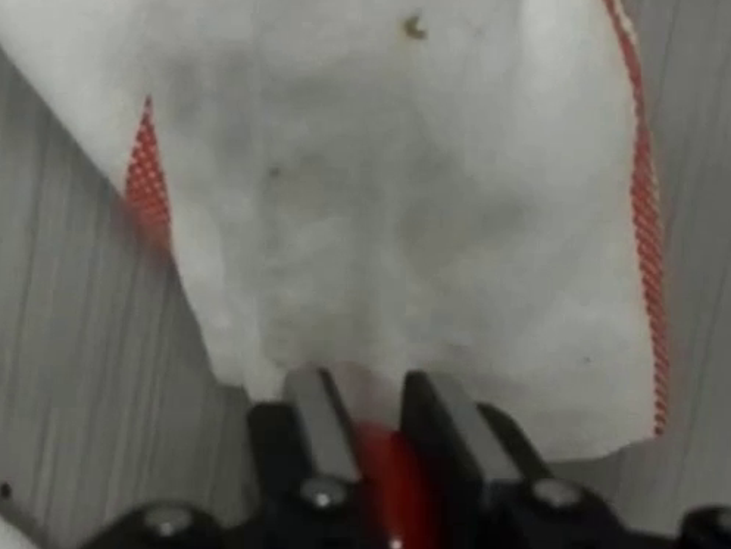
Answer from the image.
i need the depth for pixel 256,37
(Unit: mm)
131 mm
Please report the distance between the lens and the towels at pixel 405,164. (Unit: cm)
15 cm
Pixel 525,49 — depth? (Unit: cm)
16 cm
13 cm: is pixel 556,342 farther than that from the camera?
yes
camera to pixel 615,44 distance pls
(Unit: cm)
18 cm
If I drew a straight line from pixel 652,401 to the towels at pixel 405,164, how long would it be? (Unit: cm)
8 cm
